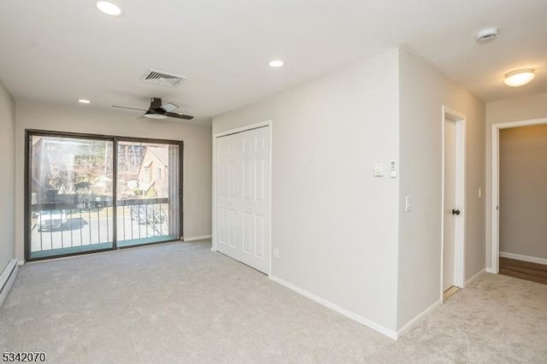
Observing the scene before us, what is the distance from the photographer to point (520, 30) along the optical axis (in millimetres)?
2082

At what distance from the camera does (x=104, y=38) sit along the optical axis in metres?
2.24

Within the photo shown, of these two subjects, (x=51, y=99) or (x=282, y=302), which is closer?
(x=282, y=302)

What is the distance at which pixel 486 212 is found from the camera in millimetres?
4008

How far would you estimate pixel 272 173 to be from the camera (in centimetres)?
377

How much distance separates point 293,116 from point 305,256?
166 cm

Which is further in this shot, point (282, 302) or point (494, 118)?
point (494, 118)

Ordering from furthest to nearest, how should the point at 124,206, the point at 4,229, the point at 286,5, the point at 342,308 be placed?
the point at 124,206
the point at 4,229
the point at 342,308
the point at 286,5

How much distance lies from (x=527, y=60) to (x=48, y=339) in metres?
4.86

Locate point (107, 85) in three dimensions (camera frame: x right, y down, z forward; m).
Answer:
(-2.03, -1.17, 3.44)

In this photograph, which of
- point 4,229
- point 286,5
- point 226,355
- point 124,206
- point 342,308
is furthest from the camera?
point 124,206

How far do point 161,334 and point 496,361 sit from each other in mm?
2612

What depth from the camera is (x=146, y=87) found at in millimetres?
3500

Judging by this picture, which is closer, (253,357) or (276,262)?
(253,357)

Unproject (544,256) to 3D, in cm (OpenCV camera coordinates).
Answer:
(418, 116, 435)

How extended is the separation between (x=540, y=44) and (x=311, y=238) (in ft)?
8.67

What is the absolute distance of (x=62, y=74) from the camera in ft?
10.1

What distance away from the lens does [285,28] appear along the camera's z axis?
6.86ft

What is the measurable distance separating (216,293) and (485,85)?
3.93 metres

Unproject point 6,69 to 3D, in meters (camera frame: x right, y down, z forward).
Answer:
(-2.77, -1.17, 2.92)

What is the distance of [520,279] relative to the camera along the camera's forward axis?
3682mm

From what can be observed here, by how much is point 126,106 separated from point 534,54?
5069mm

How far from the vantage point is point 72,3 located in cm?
179
